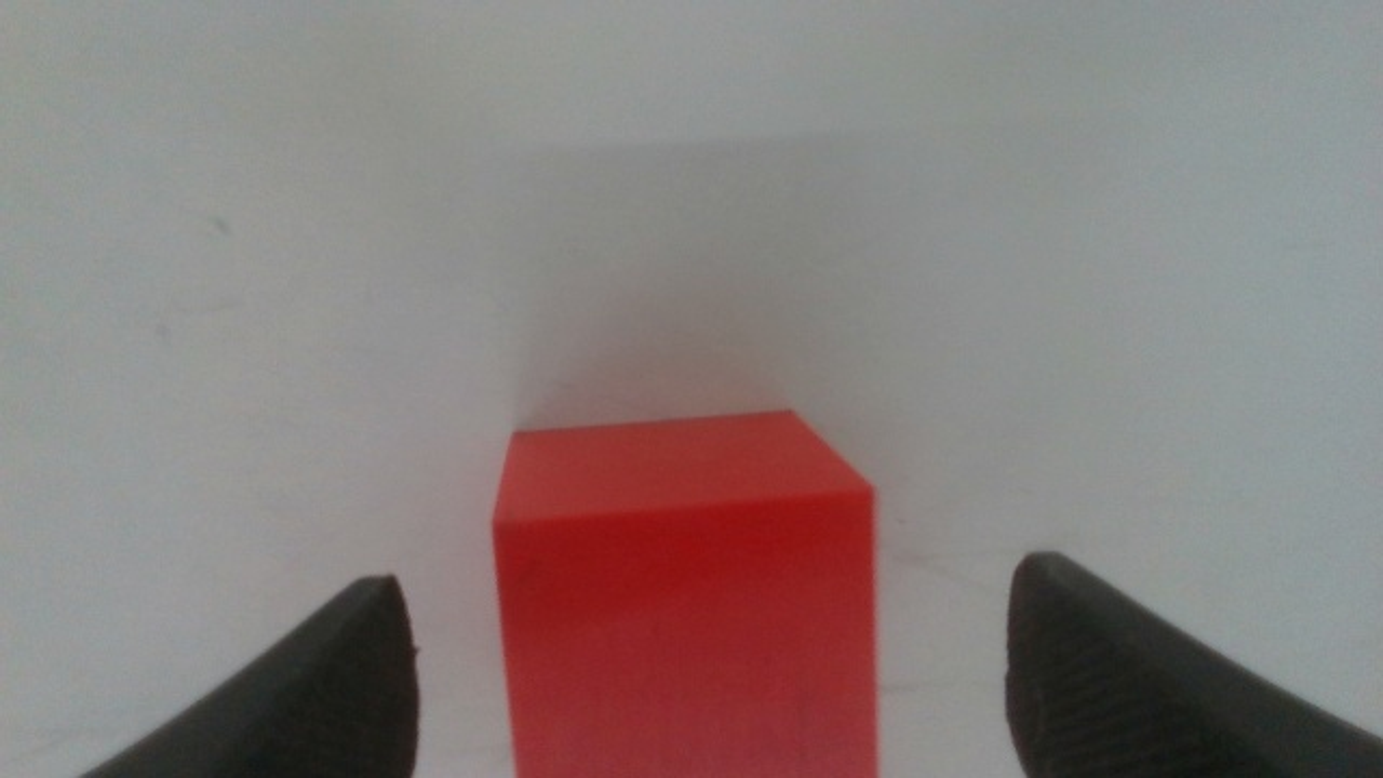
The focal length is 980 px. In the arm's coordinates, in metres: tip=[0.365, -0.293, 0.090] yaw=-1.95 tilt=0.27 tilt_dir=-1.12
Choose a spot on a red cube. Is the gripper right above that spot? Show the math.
Red cube: at (683, 588)
Going straight down, the gripper lands at: (700, 599)
Gap right in the picture: about -0.003 m
Gap up in the picture: about 0.001 m
Picture right, in the arm's axes = (cos(yaw), sin(yaw)) = (cos(-1.95), sin(-1.95)) = (-0.370, -0.929)
Picture up, in the arm's axes = (-sin(yaw), cos(yaw)) = (0.929, -0.370)
Move = gap right * picture right + gap up * picture up = -0.003 * (-0.370, -0.929) + 0.001 * (0.929, -0.370) = (0.002, 0.002) m
New position = tip + move = (0.365, -0.293) + (0.002, 0.002) = (0.367, -0.291) m
Distance to move = sqrt(0.002^2 + 0.002^2) = 0.003 m
Lined up (within 0.02 m)? 0.003 < 0.02, so yes
